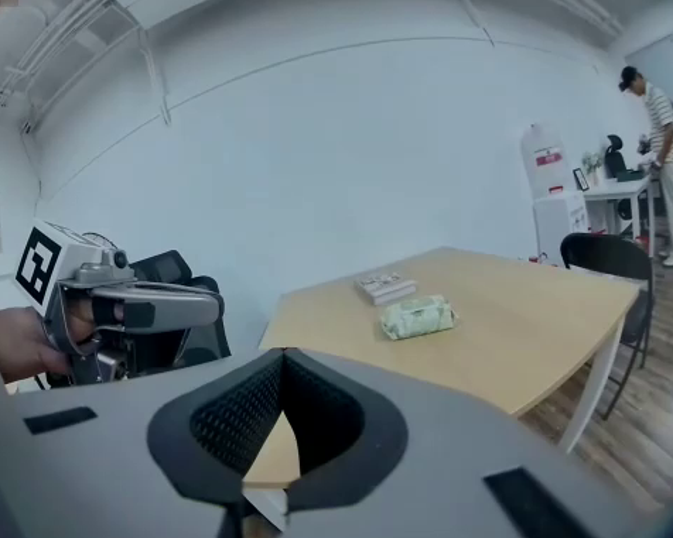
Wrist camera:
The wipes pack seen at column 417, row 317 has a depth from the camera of 0.534 meters.
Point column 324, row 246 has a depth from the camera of 1.213 meters.
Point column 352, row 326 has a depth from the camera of 0.677 meters.
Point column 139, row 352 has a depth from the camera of 0.142 meters.
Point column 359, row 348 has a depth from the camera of 0.559 meters.
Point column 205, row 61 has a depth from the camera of 0.875 meters.
